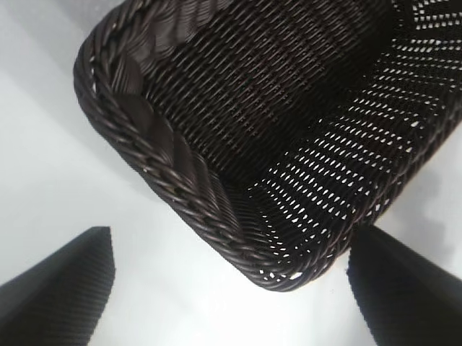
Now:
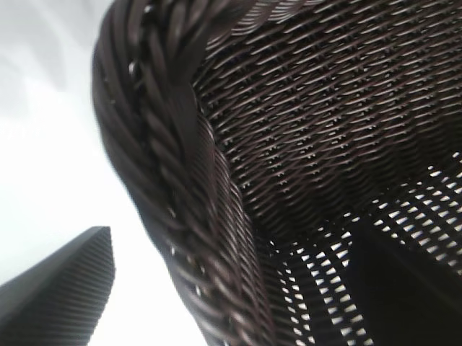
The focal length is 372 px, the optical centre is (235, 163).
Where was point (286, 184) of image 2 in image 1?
[233, 143]
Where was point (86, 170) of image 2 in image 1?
[99, 179]
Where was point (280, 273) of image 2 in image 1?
[250, 203]
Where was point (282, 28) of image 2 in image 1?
[191, 44]
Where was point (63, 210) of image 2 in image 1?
[93, 211]
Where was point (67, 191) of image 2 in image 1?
[91, 197]
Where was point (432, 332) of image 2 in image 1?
on the gripper
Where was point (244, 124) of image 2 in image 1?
[189, 111]
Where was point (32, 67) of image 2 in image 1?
[43, 122]
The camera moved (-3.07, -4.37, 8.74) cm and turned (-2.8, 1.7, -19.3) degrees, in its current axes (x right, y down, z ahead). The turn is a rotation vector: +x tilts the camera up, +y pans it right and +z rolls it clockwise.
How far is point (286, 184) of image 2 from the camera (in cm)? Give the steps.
In image 1: (233, 143)
Lens distortion: small
With the camera's turn undone = (233, 143) rotated by (2.8, -1.7, 19.3) degrees = (232, 124)
Parallax in y = 124 - 184 = -60 px
Pixels from centre = 124 - 163 = -39 px
Depth = (focal length * move down - pixels from centre * move ahead) / parallax = (372 * (-4.37) - (-39) * 8.74) / (-60) = (-1625.64 - (-340.86)) / (-60) = -1284.78 / (-60) = 21.4 cm
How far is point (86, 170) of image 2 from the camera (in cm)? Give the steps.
In image 1: (99, 179)
Lens distortion: small
With the camera's turn undone = (99, 179) rotated by (2.8, -1.7, 19.3) degrees = (92, 113)
Parallax in y = 113 - 170 = -57 px
Pixels from centre = 113 - 163 = -50 px
Depth = (focal length * move down - pixels from centre * move ahead) / parallax = (372 * (-4.37) - (-50) * 8.74) / (-57) = (-1625.64 - (-437)) / (-57) = -1188.64 / (-57) = 20.9 cm
